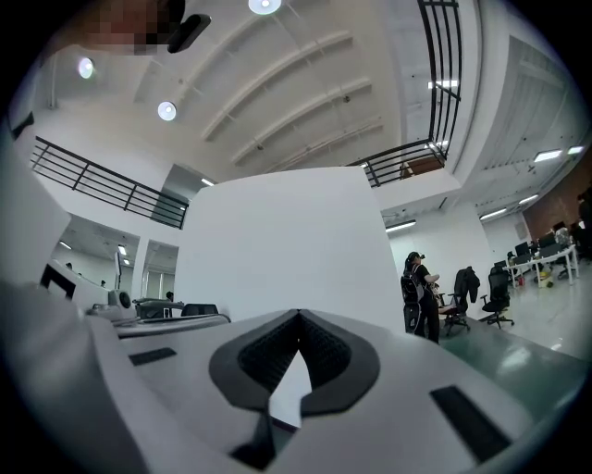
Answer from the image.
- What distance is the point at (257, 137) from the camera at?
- That's 393 cm.
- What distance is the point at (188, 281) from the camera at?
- That's 188 cm.
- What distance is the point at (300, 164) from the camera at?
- That's 524 cm.
